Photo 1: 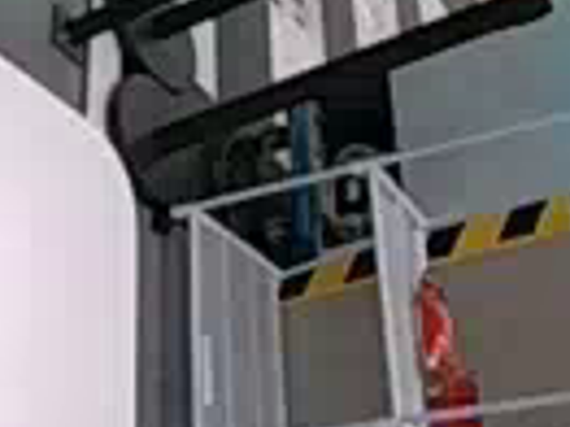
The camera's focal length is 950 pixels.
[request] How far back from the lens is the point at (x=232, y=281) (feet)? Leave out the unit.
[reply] 6.9
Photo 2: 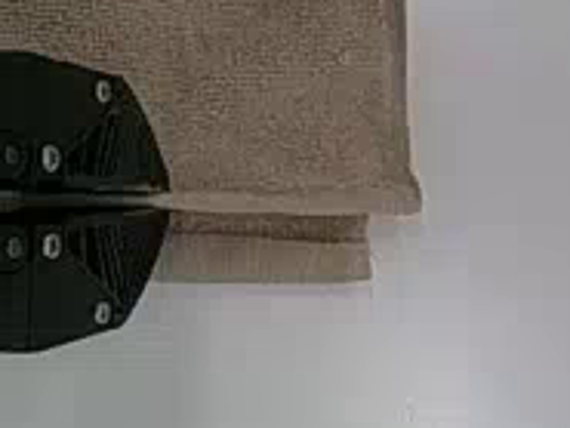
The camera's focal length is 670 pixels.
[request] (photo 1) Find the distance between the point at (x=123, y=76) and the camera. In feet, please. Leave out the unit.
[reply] 6.8
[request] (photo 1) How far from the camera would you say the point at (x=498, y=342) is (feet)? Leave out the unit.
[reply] 6.6
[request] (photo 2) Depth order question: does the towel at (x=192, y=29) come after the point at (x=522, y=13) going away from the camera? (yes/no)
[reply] No
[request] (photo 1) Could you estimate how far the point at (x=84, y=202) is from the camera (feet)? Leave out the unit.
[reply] 1.4
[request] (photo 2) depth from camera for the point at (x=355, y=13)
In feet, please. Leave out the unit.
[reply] 0.9
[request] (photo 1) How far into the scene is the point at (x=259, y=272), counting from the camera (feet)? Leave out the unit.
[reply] 7.3
